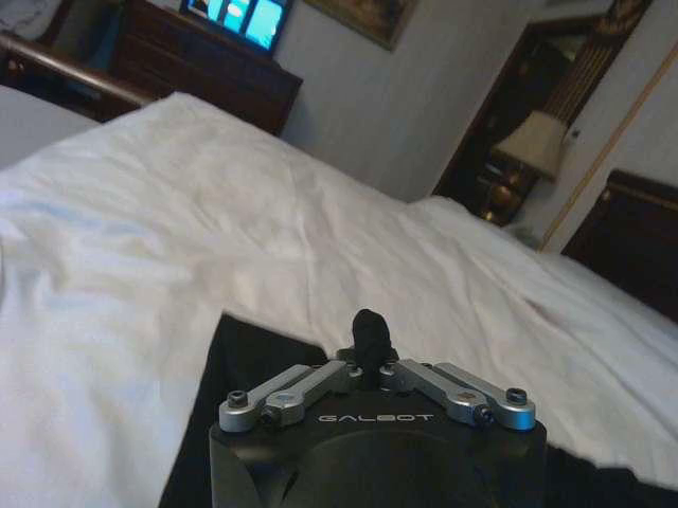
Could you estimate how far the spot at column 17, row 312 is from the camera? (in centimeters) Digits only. 31.3
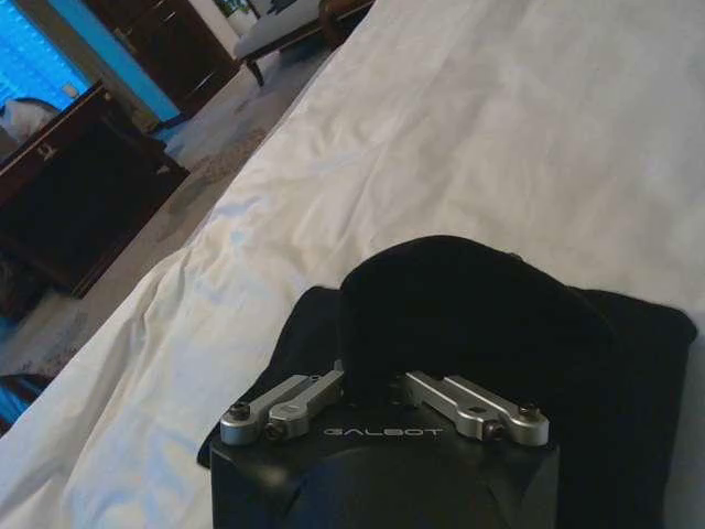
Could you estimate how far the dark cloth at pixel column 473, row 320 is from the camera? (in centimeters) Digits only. 18.2
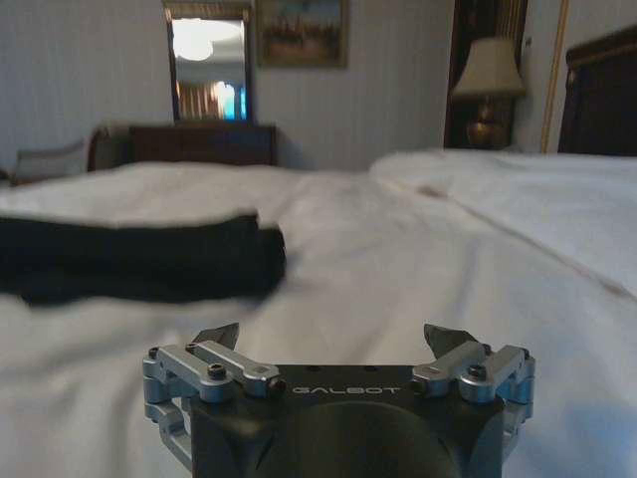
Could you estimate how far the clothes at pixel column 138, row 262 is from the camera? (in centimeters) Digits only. 33.6
